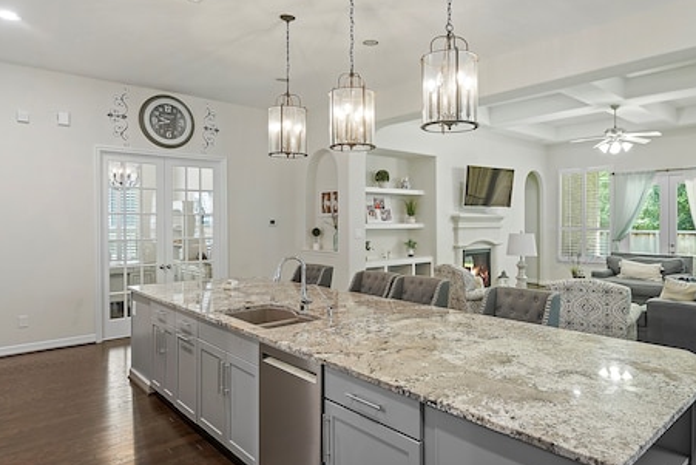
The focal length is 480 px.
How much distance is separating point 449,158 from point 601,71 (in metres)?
3.81

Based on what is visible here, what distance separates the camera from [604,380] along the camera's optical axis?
161cm

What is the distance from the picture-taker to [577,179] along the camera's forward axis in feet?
29.5

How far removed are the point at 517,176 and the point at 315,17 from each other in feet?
20.5

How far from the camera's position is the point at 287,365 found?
221 centimetres

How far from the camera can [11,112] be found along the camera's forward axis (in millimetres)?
4922

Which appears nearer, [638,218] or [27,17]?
[27,17]

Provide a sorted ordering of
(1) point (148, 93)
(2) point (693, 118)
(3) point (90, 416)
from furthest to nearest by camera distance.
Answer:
1. (2) point (693, 118)
2. (1) point (148, 93)
3. (3) point (90, 416)

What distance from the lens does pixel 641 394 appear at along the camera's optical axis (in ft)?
4.84

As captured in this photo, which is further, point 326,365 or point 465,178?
point 465,178

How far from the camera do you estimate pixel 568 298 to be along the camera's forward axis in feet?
13.7

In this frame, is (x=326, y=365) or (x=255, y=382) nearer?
(x=326, y=365)

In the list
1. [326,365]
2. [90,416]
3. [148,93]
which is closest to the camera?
[326,365]

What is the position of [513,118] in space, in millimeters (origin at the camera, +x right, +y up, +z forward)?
(2537, 1745, 7119)

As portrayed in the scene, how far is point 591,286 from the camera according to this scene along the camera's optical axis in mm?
4049

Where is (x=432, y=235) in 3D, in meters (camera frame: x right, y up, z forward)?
(1.33, -0.05, 7.32)

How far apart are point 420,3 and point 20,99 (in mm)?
4108

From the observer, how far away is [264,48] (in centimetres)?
433

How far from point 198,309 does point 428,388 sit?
6.07ft

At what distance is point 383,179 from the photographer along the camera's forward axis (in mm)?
6896

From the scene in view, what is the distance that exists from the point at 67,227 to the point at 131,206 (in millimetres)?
692

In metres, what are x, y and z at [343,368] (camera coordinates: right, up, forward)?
(-0.01, -0.52, 1.85)

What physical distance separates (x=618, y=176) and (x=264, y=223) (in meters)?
6.26
